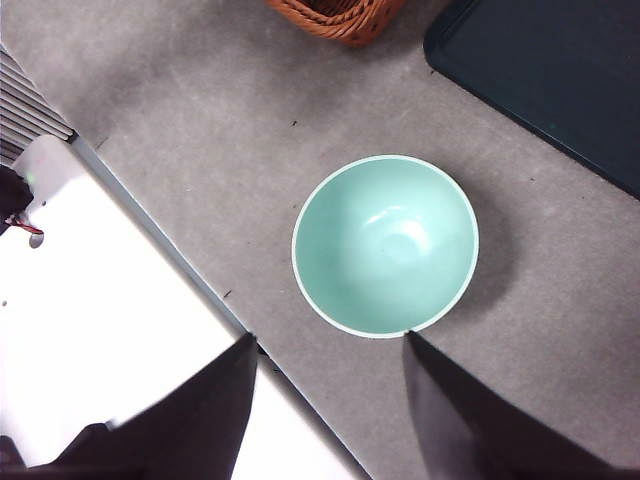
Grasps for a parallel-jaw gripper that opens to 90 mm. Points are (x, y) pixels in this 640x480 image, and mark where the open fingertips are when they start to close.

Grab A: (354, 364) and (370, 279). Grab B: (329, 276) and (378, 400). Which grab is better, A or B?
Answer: A

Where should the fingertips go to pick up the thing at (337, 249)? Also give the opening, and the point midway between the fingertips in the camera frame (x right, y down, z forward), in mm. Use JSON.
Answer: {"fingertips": [[377, 148], [406, 251]], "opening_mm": 82, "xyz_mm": [45, -29, 322]}

